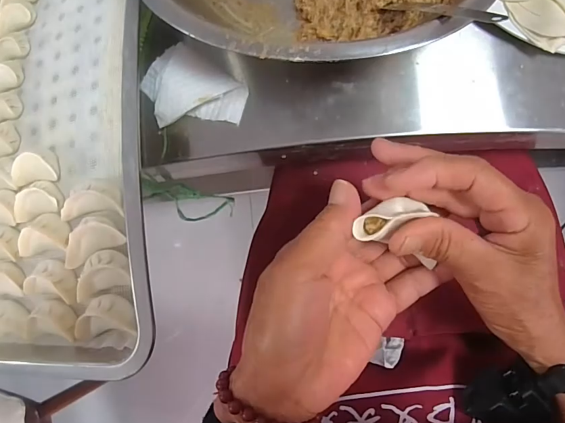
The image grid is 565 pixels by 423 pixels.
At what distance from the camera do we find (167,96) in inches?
12.06

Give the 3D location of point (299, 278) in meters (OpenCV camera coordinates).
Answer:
(0.008, 0.033, 0.201)

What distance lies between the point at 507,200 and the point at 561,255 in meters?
0.244

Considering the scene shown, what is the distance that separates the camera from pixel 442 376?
25.5 cm

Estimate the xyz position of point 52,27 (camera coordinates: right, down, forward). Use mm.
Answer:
(-230, -192, 346)

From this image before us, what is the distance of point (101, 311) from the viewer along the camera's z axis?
0.283m

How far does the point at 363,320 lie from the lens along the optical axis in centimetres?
23.2

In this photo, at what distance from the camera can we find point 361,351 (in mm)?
221

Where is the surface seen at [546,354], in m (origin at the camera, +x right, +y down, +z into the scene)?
(0.156, 0.080, 0.198)

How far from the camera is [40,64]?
343 millimetres

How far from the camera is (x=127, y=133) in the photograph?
0.268 m

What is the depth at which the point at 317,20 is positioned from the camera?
31.3cm

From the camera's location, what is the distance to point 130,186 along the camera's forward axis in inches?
10.39
